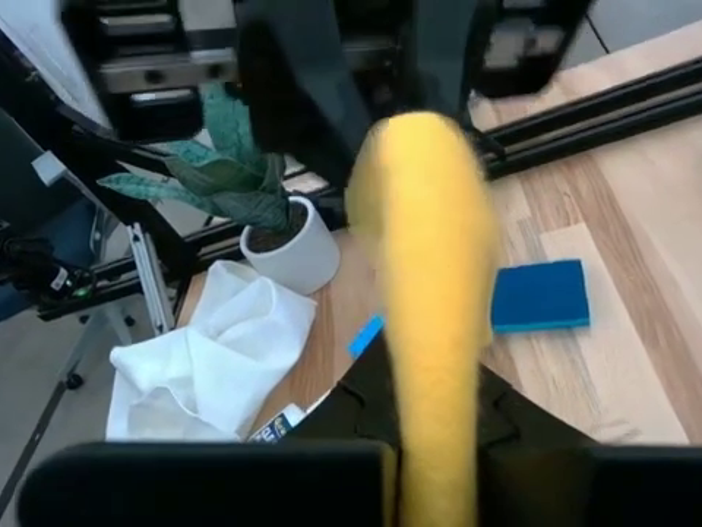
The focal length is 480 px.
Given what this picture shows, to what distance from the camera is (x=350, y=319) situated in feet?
1.638

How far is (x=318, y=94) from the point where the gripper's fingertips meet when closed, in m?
0.083

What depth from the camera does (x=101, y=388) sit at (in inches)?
77.35

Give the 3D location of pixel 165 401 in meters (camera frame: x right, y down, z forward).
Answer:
(-0.163, 0.122, 0.424)

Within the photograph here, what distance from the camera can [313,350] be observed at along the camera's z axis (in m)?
0.490

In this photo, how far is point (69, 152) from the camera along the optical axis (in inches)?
21.16

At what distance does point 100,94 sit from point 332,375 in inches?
13.74

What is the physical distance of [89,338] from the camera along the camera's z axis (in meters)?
2.253

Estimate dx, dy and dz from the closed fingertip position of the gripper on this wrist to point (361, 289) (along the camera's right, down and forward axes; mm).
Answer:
(-2, 9, 414)

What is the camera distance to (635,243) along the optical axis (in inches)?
16.40

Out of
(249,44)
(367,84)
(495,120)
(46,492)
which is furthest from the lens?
(495,120)

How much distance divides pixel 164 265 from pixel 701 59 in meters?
0.689

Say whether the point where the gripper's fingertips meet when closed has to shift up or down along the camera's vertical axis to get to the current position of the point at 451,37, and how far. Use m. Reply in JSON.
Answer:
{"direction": "up", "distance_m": 0.093}

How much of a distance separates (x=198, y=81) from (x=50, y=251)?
694 millimetres

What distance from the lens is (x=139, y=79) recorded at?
0.159 m

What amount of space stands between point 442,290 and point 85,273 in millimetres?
823

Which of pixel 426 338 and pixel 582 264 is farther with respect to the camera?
pixel 582 264

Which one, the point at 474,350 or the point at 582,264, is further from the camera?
the point at 582,264

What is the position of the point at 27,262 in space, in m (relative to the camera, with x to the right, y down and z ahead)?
(-0.461, -0.001, 0.688)

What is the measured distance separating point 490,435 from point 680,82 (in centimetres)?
60.7

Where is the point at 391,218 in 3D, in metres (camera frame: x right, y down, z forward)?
(0.007, -0.008, 0.086)

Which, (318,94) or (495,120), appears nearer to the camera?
(318,94)

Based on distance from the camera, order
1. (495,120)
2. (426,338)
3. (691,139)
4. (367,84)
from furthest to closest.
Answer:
(495,120)
(691,139)
(367,84)
(426,338)

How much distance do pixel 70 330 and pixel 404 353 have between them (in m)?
2.706

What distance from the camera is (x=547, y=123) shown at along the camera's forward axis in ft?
1.807

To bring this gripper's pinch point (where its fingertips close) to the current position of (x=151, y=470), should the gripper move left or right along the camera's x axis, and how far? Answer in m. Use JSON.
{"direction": "left", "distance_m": 0.029}

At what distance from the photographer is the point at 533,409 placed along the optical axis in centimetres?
6.7
